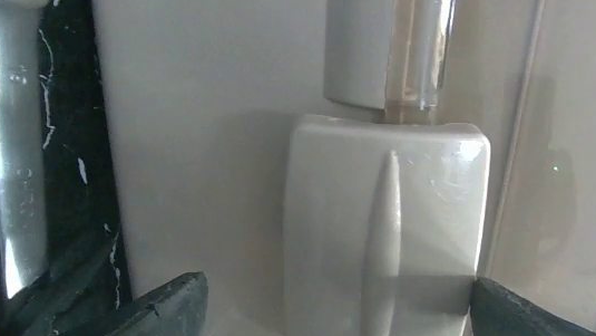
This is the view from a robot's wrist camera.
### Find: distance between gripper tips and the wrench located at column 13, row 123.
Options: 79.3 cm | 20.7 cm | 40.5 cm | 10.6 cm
10.6 cm

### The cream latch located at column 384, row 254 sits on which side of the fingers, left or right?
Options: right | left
right

